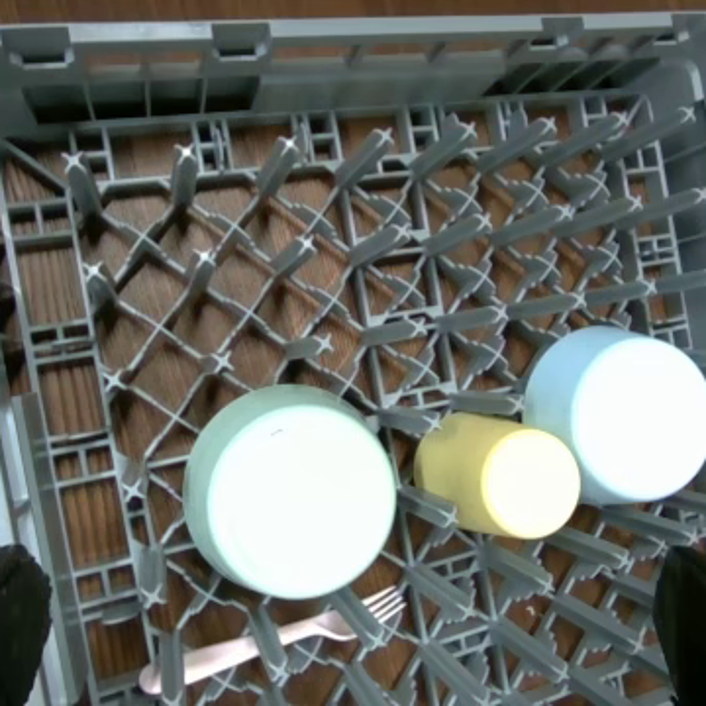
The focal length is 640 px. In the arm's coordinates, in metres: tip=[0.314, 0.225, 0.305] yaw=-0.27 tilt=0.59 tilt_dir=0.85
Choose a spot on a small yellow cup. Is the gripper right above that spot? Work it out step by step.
Small yellow cup: at (497, 463)
Going straight down, the gripper lands at: (217, 450)
Offset right in the picture ≈ 0.142 m
Offset up in the picture ≈ -0.006 m
Picture right, in the arm's axes = (cos(yaw), sin(yaw)) = (cos(-0.27), sin(-0.27)) = (0.964, -0.267)
Picture up, in the arm's axes = (-sin(yaw), cos(yaw)) = (0.267, 0.964)
Move = offset right · picture right + offset up · picture up = 0.142 · (0.964, -0.267) + (-0.006) · (0.267, 0.964) = (0.135, -0.044) m
Target = tip + move = (0.314, 0.225) + (0.135, -0.044) = (0.449, 0.181) m
Distance to move = √(0.135² + (-0.044)²) = 0.142 m
Lined up (within 0.02 m)? 0.142 ≥ 0.02, so no
